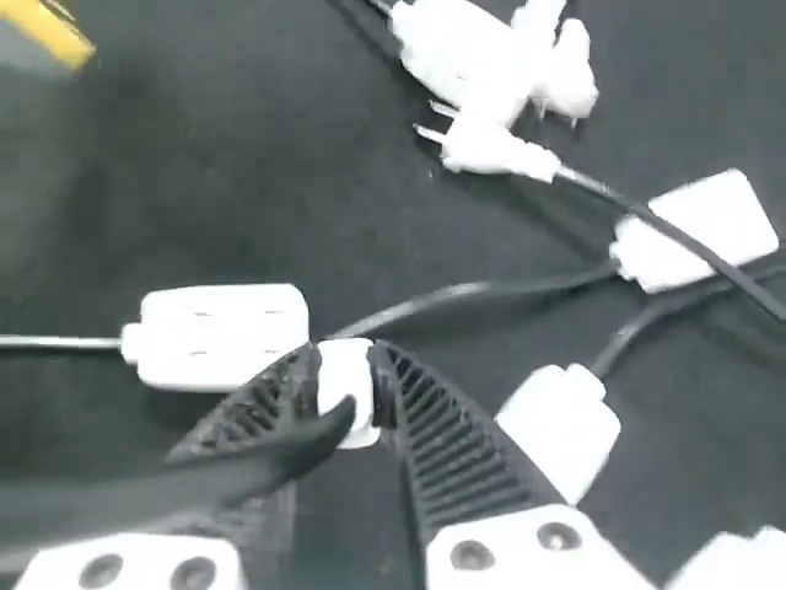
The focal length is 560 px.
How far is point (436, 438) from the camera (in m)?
0.099
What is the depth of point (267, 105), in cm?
21.6
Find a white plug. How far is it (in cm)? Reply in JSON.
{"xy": [345, 391], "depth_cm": 12.2}
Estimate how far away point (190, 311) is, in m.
0.170
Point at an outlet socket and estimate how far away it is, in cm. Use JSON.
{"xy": [222, 336], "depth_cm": 16.9}
